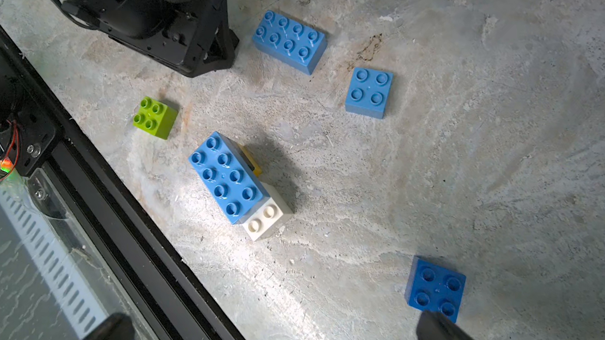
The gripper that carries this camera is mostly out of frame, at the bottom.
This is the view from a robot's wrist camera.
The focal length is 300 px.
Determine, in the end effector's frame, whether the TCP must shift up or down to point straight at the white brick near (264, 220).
down

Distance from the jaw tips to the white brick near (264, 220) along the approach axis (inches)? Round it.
5

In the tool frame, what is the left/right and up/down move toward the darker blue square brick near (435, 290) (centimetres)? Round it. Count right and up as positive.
(12, -8)

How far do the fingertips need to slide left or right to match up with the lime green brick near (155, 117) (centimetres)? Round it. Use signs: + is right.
-11

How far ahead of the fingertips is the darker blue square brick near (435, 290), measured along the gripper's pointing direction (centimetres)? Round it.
9

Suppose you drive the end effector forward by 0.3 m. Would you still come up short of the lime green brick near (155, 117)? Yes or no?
no

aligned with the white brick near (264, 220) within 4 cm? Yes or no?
no

